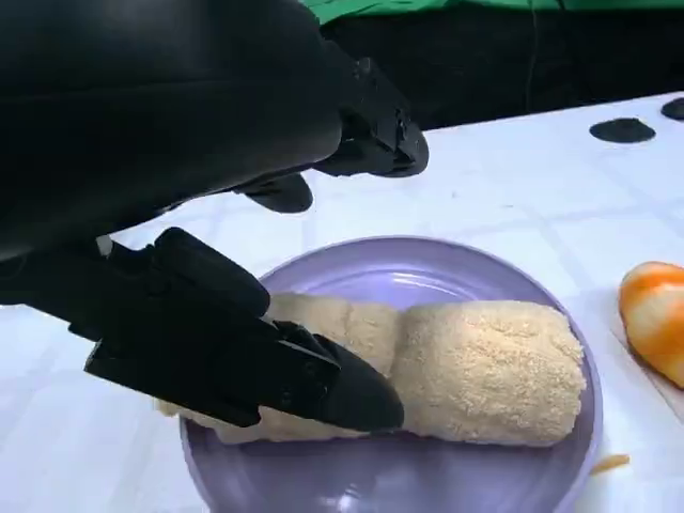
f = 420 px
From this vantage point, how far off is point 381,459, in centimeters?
18.8 centimeters
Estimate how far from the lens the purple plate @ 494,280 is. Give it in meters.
0.249 meters
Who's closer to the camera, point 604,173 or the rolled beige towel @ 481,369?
the rolled beige towel @ 481,369
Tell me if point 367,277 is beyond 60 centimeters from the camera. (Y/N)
N
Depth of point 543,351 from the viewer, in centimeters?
15.9 centimeters
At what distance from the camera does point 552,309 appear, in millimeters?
175 millimeters
